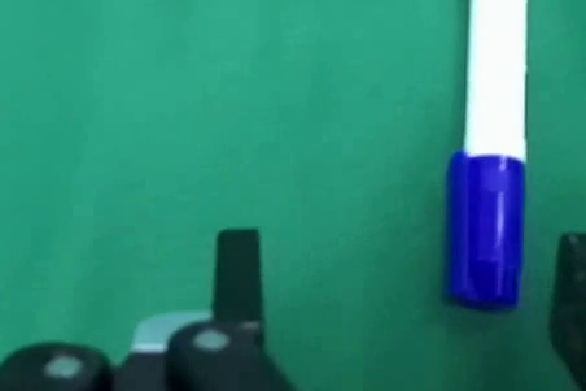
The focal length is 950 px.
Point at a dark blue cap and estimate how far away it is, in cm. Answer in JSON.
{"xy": [489, 176], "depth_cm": 23.5}
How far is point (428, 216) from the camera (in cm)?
24.6
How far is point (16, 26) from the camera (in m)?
0.25
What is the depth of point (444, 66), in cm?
26.1
